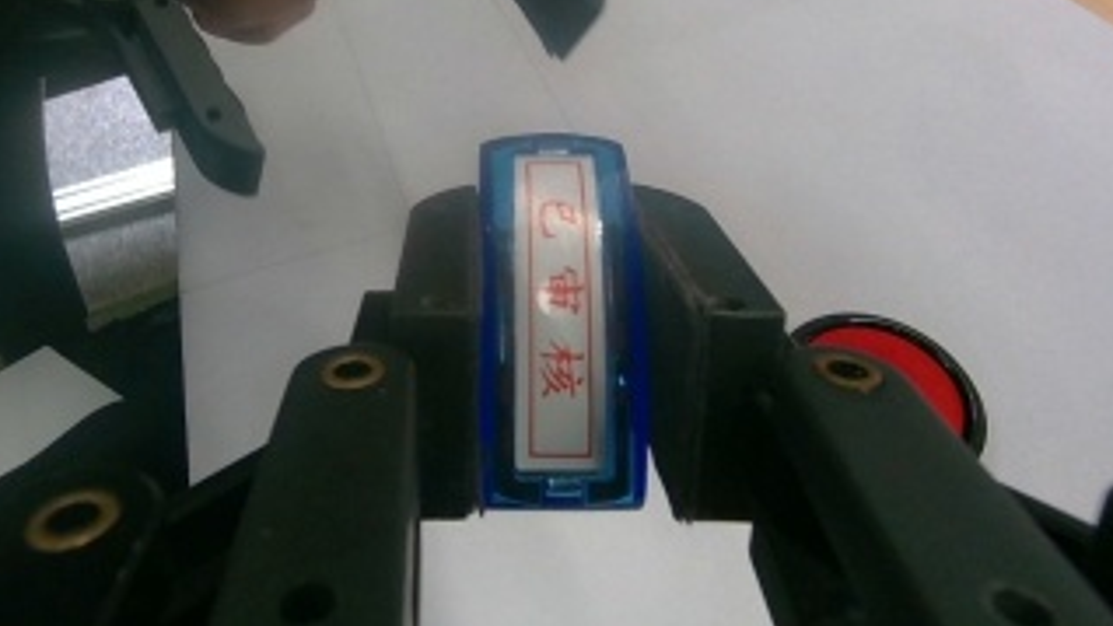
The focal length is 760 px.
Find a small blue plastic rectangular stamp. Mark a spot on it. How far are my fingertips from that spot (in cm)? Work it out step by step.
Where the fingertips would meet: at (545, 253), depth ≈ 11.2 cm
Small blue plastic rectangular stamp: at (561, 236), depth ≈ 9.3 cm
Forward = object depth - fingertip depth = 9.3 - 11.2 = -1.9 cm
Right of the fingertips ≈ 0.0 cm
Down from the fingertips ≈ -0.3 cm
Total distance = √(forward² + right² + down²) = √((-1.9)² + 0.0² + (-0.3)²) = 1.9 cm
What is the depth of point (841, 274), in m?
0.316
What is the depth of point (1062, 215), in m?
0.326
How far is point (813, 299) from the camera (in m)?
0.308
